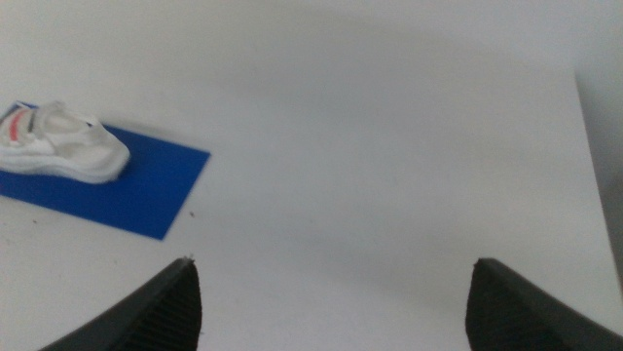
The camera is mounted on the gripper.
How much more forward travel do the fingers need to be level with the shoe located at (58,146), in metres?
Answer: 0.244 meters
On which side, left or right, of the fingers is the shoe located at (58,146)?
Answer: left
